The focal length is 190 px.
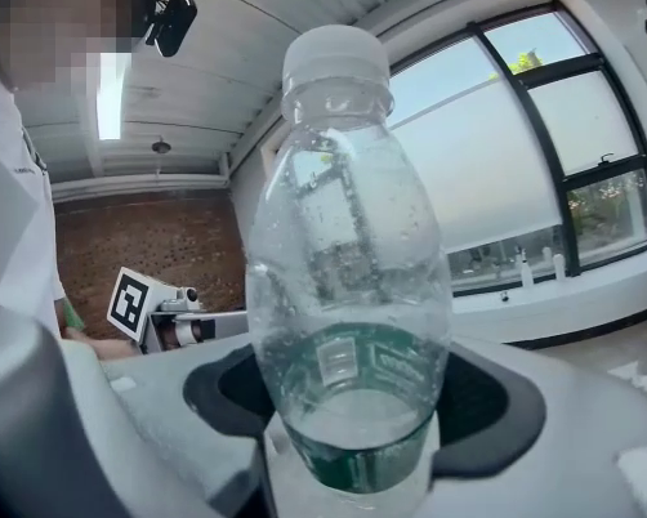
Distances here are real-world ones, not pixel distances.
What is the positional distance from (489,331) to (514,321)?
19.9cm

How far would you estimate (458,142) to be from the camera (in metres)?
1.091

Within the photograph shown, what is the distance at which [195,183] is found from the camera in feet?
7.785

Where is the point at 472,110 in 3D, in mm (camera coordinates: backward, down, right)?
(-939, -1102, 1065)

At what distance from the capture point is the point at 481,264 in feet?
4.001

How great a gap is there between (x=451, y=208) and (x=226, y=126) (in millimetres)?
2596

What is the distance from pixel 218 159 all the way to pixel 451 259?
129.07 inches

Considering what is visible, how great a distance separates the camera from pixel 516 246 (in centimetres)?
100.7

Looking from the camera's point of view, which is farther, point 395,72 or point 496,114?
point 395,72

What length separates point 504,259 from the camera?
108.9 cm

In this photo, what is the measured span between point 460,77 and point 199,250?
3495 mm

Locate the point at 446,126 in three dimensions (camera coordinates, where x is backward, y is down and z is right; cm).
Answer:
(-111.1, -101.5, 91.6)

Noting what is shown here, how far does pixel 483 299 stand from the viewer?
115.5cm

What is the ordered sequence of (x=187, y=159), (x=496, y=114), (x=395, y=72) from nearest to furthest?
(x=496, y=114) < (x=395, y=72) < (x=187, y=159)

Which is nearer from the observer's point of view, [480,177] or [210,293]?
[480,177]

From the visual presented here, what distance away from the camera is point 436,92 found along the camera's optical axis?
106.6 cm

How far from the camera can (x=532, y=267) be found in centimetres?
94.6
